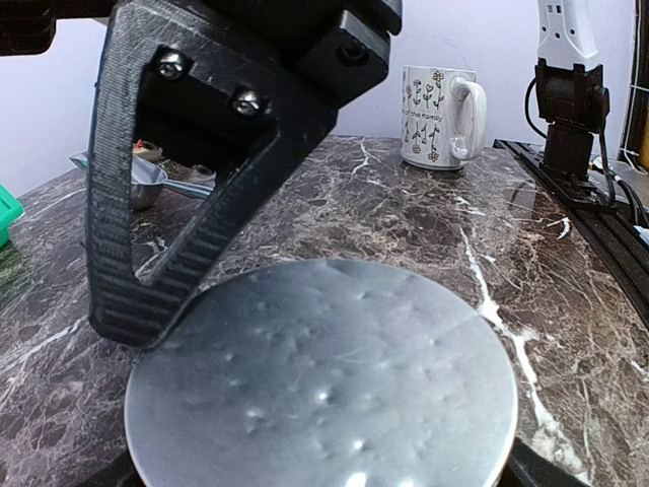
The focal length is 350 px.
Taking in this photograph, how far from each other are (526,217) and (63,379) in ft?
1.158

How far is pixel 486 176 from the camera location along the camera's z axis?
36.6 cm

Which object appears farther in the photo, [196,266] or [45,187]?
[45,187]

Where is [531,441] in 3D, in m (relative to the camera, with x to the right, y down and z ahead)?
(0.084, 0.077, 0.102)

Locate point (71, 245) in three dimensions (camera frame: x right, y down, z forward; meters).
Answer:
(-0.204, 0.000, 0.241)

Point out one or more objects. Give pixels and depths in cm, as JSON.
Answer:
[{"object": "metal scoop", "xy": [147, 183], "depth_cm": 29.5}, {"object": "lid", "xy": [325, 386], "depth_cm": 6.2}]

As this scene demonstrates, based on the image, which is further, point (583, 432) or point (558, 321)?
point (558, 321)

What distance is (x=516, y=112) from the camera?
1.796 ft

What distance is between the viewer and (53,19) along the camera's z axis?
69 mm

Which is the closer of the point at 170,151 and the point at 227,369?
the point at 227,369

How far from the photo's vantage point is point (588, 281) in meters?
0.187

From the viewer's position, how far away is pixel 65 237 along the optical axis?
0.251 meters

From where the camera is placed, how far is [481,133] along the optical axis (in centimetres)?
31.4

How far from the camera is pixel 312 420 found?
2.18 inches

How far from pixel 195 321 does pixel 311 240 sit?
16.7 centimetres

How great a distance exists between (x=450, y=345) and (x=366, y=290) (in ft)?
0.084

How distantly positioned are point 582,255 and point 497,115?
1.464 ft

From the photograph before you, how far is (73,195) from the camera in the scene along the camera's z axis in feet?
1.129
